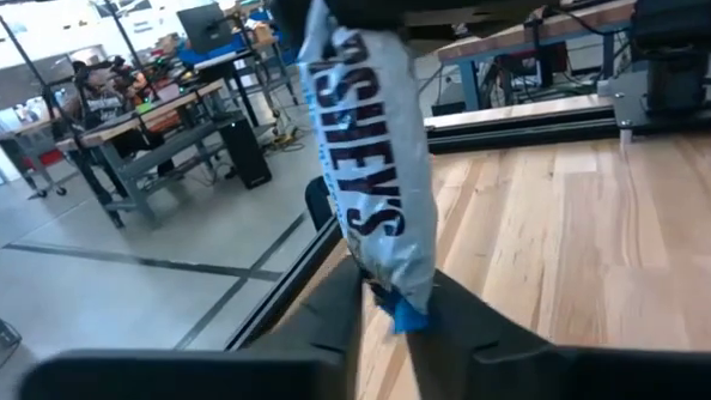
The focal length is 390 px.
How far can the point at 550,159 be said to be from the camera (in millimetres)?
506

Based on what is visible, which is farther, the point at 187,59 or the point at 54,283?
the point at 187,59

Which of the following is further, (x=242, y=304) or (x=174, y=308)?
(x=174, y=308)

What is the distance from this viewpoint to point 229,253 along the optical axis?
97.14 inches

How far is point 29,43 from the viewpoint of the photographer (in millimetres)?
3930

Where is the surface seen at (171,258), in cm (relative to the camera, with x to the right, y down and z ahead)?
(-127.2, 40.2, 264.6)

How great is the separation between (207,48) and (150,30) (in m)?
0.962

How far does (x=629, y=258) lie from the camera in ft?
1.062

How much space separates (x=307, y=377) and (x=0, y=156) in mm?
6677

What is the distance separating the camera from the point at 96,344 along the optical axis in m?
2.004

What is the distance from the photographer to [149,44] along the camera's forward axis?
14.649 feet

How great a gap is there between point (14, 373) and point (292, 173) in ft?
7.291

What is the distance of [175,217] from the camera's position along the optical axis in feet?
10.955

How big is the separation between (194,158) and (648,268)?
3.926 metres

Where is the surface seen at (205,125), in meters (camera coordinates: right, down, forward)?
(-1.386, -0.689, 3.560)

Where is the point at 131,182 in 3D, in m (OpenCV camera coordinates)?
(-1.830, -0.141, 3.117)

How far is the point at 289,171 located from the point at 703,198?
326.6cm

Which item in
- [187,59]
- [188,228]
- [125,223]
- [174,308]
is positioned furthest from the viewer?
[187,59]

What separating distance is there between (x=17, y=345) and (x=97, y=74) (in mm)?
2298

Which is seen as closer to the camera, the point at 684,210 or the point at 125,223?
the point at 684,210

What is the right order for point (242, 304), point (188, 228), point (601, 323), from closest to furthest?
point (601, 323)
point (242, 304)
point (188, 228)

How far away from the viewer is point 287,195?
301.7 centimetres

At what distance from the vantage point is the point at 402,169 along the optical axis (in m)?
0.076
